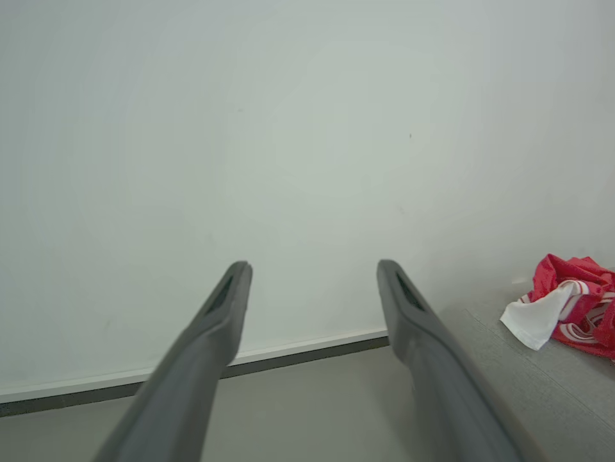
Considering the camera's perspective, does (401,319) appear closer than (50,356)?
Yes

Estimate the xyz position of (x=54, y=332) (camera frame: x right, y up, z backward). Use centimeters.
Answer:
(-46.8, -18.7, -55.1)

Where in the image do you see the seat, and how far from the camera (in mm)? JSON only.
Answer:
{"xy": [537, 398], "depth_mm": 429}

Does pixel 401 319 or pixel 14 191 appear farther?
pixel 14 191

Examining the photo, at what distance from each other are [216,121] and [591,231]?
1309mm

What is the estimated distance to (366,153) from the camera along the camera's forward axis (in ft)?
2.118

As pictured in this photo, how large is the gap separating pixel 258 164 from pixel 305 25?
0.778ft

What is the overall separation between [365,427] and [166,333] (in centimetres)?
47.8

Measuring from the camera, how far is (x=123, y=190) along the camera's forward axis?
50.9cm

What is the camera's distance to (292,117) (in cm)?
56.5

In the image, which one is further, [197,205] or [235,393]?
[235,393]

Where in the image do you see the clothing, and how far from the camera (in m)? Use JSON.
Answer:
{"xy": [607, 315], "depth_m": 0.422}

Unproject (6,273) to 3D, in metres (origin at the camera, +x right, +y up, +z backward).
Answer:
(-0.494, -0.069, -0.487)

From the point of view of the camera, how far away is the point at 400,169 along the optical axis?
69.0 cm

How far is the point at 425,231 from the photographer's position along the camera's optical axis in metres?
0.792

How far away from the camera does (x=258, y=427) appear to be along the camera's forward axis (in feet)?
2.092

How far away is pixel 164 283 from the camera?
59.5cm

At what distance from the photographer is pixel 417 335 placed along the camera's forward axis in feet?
0.243

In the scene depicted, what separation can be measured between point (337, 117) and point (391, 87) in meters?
0.124
